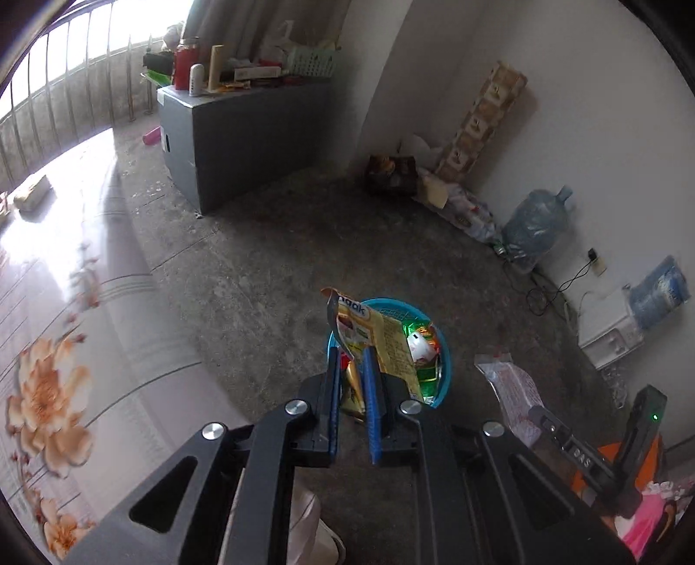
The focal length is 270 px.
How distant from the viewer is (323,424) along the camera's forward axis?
73mm

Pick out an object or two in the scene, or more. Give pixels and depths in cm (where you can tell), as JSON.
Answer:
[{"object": "packet", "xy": [33, 196]}, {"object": "flowered table", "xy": [65, 304]}, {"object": "yellow snack wrapper", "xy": [382, 343]}, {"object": "grey cabinet", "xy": [243, 131], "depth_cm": 67.2}, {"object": "blue trash basket", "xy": [444, 383], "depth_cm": 47.3}]

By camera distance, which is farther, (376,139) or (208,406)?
(376,139)

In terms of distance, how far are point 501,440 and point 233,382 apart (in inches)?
24.55

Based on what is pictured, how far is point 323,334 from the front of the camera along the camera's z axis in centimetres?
69.8

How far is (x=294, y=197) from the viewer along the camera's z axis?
0.953 m

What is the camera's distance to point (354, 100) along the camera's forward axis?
2.839ft

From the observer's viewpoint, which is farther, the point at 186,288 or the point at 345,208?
the point at 345,208

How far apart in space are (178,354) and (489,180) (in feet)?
4.913

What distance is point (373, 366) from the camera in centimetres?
10.2

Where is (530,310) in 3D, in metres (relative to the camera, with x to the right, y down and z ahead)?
(0.833, 0.083, 1.006)

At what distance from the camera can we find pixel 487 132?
928 mm

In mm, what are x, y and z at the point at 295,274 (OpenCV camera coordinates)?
(-152, -53, 774)

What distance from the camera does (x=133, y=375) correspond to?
12.5 centimetres

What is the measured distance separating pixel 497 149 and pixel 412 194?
59.6cm

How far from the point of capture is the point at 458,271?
38.61 inches

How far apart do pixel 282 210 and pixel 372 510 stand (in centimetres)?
95.5

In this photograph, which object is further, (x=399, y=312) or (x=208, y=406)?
(x=399, y=312)
